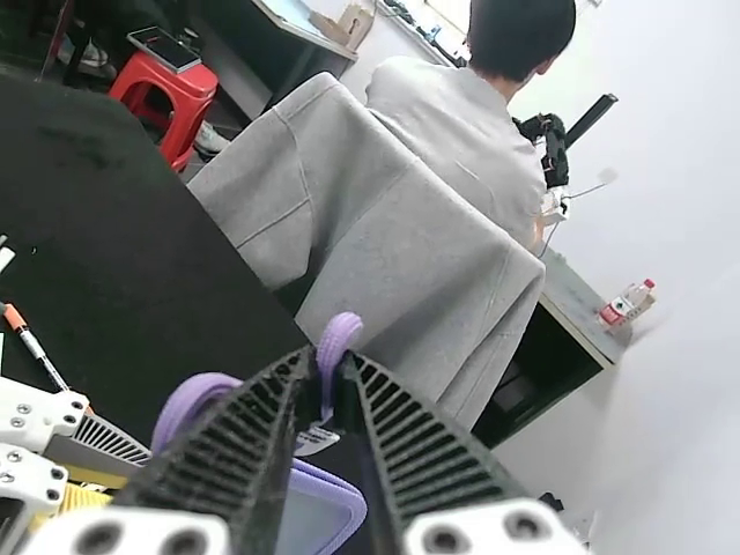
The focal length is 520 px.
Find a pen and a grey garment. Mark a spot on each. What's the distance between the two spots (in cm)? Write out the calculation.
Pen: at (29, 338), depth: about 43.4 cm
Grey garment: at (317, 184), depth: about 79.1 cm
Gap across the image: about 27.9 cm
Depth gap = 79.1 - 43.4 = 35.7 cm
Straight-line distance = sqrt(gap across the image^2 + depth gap^2) = sqrt(27.9^2 + 35.7^2) = 45.3 cm
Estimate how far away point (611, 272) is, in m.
1.933
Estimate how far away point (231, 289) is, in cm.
65.3
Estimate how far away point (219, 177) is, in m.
0.816
